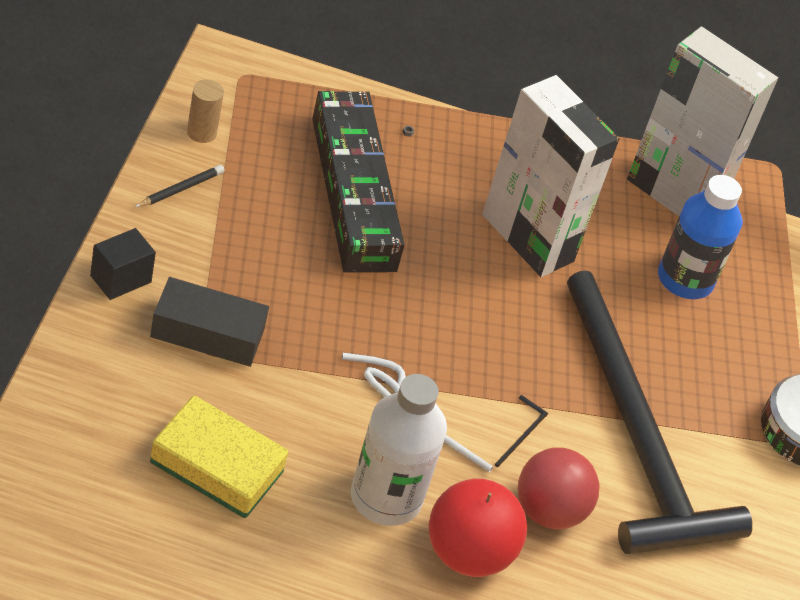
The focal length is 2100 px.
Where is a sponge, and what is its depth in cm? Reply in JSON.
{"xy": [218, 456], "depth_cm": 167.5}
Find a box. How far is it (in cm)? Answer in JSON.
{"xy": [700, 120], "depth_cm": 191.1}
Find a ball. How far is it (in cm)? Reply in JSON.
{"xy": [558, 488], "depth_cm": 167.9}
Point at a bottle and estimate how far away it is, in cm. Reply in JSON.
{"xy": [702, 239], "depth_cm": 186.6}
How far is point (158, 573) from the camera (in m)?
1.628
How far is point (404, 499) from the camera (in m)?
1.672
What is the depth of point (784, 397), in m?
1.819
